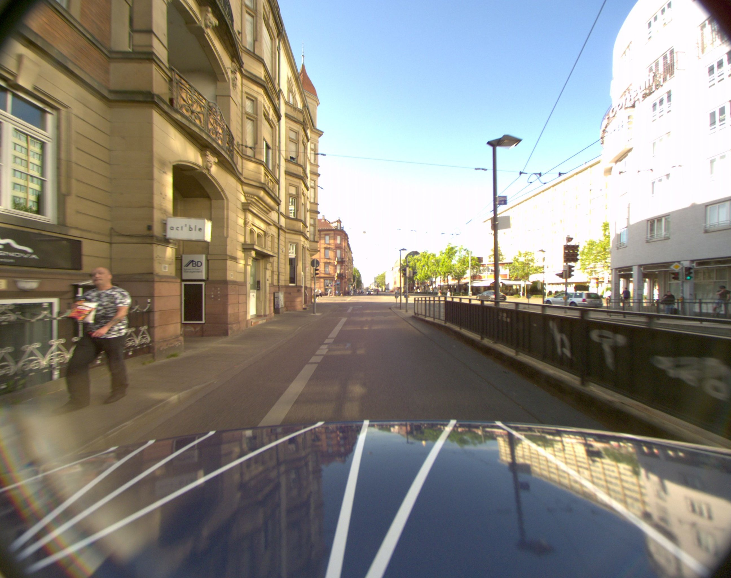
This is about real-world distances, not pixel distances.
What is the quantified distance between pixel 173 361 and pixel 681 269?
1028 inches

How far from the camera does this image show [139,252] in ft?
17.8

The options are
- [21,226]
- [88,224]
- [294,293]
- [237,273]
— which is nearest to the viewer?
[21,226]

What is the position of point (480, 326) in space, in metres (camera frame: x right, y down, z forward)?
(2.62, 0.80, 5.93)

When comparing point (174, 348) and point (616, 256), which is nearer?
point (174, 348)

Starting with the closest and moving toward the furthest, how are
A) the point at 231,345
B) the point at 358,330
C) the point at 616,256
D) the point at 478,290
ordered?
the point at 231,345 → the point at 358,330 → the point at 616,256 → the point at 478,290

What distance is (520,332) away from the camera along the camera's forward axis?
429 centimetres

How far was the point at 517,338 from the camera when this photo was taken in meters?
4.41

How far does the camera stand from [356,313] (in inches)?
710

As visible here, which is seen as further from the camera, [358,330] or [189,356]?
[358,330]

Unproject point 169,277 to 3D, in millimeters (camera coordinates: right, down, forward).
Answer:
(-4636, -340, 6036)

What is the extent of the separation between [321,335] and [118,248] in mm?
6166

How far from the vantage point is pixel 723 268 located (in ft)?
54.5

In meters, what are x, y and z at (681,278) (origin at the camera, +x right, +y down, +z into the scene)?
(19.75, -0.87, 16.12)

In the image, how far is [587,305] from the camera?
750 inches

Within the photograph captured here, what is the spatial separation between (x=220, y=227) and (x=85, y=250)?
3667 millimetres

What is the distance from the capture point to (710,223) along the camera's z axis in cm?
1524

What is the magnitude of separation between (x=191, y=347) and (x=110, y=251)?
129 inches

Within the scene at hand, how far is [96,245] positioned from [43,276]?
1.08 m

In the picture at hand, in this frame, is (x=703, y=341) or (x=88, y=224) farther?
(x=703, y=341)

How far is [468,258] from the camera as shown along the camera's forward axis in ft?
207

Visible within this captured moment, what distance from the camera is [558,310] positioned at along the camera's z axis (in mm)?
22127

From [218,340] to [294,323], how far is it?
14.1 ft
